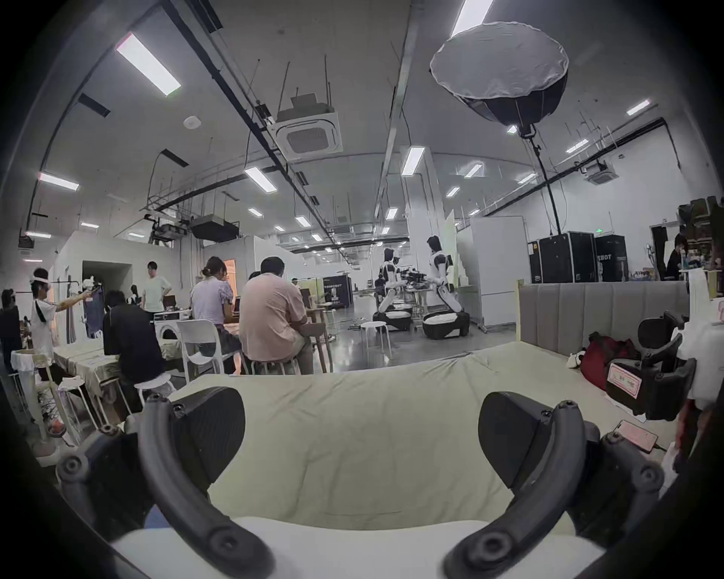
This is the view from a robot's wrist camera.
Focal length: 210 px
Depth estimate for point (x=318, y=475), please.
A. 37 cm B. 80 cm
A.
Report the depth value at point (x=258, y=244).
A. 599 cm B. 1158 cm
A.
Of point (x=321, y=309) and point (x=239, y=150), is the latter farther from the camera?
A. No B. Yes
B.
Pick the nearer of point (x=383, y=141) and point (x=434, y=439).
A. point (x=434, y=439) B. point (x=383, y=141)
A.
